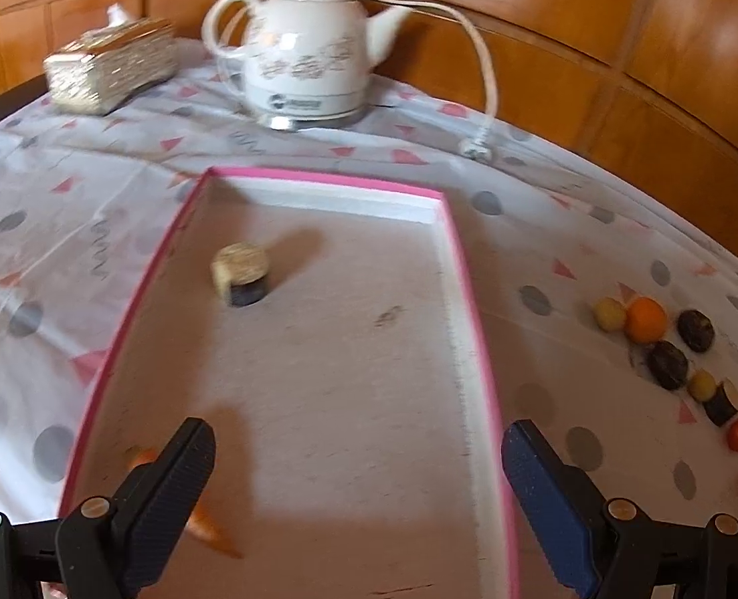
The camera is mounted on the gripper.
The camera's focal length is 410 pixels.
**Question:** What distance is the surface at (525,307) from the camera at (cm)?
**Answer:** Roughly 28.1 centimeters.

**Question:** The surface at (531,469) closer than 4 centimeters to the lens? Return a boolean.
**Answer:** False

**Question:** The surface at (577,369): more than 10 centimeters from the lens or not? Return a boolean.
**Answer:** True

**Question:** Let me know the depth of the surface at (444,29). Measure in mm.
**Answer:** It's about 430 millimeters away.

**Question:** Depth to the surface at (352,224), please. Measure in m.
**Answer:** Depth: 0.306 meters.

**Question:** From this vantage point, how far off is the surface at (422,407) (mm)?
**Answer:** Roughly 211 millimeters from the viewpoint.

